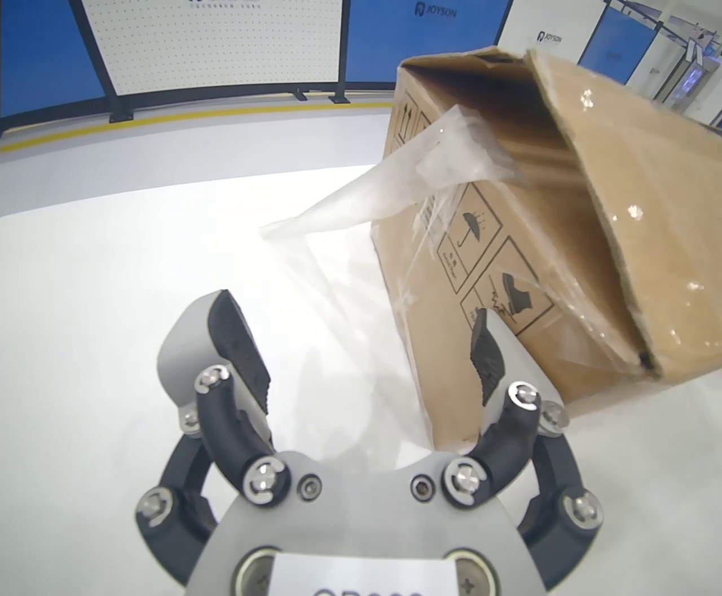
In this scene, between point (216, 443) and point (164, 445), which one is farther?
point (164, 445)

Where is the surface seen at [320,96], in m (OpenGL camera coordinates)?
(-0.373, 1.577, -2.051)

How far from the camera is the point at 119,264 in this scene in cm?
24.9

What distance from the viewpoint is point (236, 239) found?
28.7 centimetres

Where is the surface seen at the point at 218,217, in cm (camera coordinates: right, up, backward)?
(-17.1, 9.2, -30.2)

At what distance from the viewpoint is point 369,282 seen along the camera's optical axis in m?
0.279

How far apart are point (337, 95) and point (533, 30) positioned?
6.627ft

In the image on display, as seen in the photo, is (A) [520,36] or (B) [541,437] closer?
(B) [541,437]

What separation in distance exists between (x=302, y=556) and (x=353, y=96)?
2666 mm

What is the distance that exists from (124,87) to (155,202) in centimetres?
205.1

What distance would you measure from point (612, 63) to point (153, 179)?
494.2 cm

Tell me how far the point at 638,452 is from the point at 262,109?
2.379 meters

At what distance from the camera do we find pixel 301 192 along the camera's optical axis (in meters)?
0.347

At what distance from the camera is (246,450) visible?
0.069m

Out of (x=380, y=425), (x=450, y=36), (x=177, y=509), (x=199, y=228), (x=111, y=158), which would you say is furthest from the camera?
(x=450, y=36)

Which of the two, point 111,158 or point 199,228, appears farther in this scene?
point 111,158

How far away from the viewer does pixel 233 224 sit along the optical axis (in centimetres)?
29.9

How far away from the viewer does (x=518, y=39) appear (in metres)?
2.297

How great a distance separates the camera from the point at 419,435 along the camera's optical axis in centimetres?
20.1

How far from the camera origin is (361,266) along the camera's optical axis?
0.951 feet

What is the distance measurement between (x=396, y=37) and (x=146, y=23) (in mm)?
1639

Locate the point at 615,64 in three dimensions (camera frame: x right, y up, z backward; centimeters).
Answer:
(307.1, 290.5, -291.4)

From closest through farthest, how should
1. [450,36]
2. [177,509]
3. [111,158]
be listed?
[177,509] → [111,158] → [450,36]
